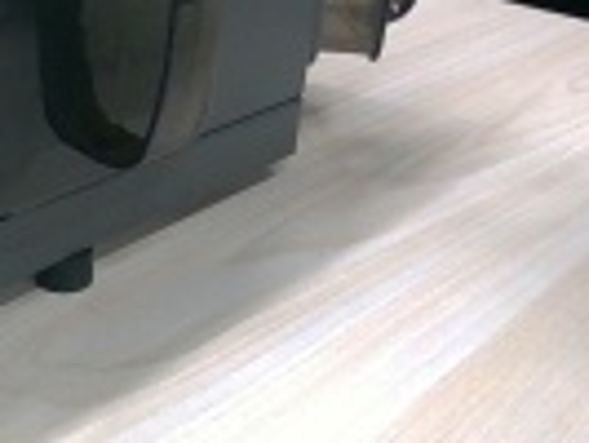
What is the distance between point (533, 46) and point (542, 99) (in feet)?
0.327

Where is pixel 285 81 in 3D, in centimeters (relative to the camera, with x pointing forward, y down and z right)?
(30.5, -4.4, -0.4)

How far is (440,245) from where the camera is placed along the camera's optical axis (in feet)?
0.980

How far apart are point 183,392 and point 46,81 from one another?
0.075 meters

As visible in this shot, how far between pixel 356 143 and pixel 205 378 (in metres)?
0.168

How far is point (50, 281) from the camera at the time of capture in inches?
9.59

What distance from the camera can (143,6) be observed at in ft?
0.675

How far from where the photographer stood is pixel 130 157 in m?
0.213

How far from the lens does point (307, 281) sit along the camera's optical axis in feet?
0.881

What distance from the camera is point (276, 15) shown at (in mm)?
284

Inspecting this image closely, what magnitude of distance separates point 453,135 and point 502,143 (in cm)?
1.9

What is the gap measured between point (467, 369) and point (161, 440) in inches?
3.13

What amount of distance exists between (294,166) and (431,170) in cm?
5.1

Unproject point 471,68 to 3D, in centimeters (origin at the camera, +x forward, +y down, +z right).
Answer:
(48.1, -7.5, 8.4)

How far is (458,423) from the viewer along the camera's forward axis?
0.221 metres

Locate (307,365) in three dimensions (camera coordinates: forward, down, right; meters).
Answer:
(0.232, 0.034, 0.002)

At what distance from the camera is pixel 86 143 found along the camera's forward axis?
21.1 cm

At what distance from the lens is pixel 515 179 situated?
0.356 m
